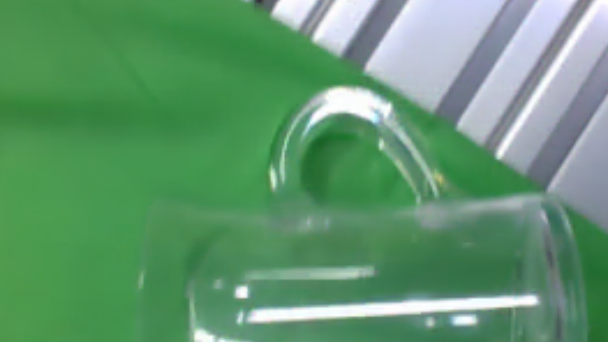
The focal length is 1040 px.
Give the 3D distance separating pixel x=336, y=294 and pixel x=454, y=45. About 0.099 metres apart.
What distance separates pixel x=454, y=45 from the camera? Depth: 0.374 metres.
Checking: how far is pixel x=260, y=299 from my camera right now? Estimated at 0.371 metres.
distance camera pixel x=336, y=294 I'd estimate 0.367 metres.
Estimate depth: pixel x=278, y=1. It's roughly 0.382 metres from the lens.
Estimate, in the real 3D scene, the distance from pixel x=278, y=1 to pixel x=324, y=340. About 0.124 metres apart.
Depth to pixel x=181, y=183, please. Its depth is about 0.381 metres.
